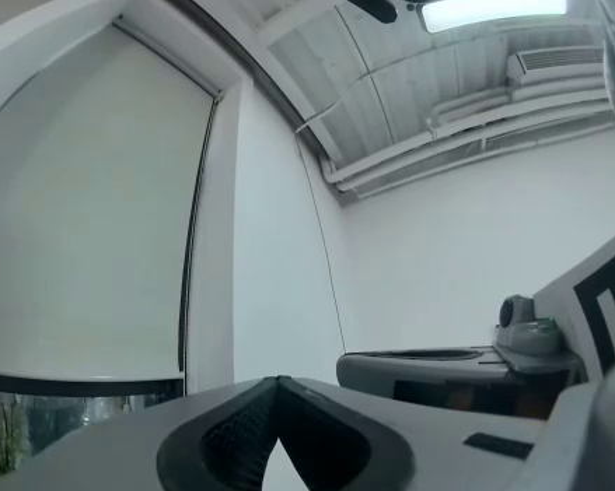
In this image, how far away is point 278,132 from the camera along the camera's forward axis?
1.227 metres

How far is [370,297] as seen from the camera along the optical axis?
5.643ft

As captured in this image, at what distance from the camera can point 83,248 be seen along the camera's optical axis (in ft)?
1.135

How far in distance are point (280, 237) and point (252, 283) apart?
0.282 meters

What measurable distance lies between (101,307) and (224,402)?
1.775ft

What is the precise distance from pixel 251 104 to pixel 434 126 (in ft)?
4.607

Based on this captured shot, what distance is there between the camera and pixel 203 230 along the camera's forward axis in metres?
0.669

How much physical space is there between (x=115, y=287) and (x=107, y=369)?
0.688 feet

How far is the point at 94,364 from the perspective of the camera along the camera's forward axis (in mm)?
281

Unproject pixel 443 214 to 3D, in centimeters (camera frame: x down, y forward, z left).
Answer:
(-28.7, 173.4, -117.0)

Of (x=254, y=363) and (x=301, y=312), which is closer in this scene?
(x=254, y=363)

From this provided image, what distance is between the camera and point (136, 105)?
1.932 ft

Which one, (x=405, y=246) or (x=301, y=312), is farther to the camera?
(x=405, y=246)

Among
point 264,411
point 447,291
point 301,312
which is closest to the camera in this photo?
point 264,411

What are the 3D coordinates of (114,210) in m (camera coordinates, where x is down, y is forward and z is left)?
(-0.119, 0.446, 0.527)

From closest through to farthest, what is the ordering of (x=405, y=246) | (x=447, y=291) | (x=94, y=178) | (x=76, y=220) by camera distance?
(x=76, y=220) → (x=94, y=178) → (x=447, y=291) → (x=405, y=246)

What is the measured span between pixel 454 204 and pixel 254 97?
174.3 centimetres

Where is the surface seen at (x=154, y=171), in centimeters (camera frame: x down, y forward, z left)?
(-27.6, 60.6, 51.1)

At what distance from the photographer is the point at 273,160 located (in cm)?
102.0

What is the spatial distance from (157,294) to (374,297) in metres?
1.586

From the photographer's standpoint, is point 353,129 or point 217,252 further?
point 353,129

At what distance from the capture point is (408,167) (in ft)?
6.254

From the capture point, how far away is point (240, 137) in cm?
79.3
